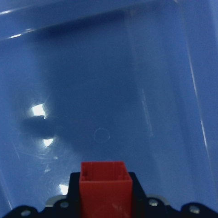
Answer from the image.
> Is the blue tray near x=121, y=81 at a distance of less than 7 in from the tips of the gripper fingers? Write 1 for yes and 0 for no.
1
